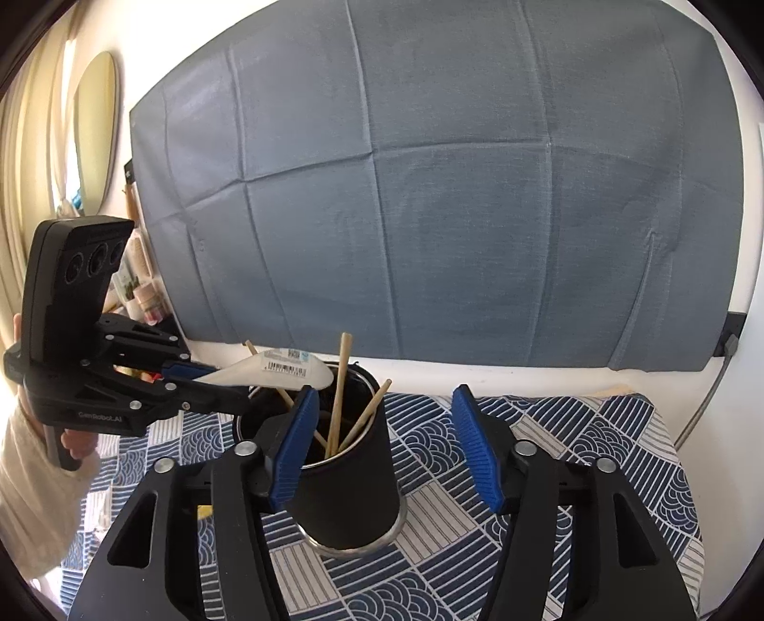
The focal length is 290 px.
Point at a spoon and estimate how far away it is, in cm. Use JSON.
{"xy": [281, 370], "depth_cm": 17.2}
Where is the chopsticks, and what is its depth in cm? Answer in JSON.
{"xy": [339, 392], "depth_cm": 20.5}
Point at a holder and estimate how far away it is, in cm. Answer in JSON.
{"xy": [353, 487], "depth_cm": 16.2}
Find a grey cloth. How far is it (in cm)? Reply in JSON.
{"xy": [430, 215], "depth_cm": 33.3}
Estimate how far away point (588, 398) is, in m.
0.321
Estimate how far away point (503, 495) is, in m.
0.065
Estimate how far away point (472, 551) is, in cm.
19.9
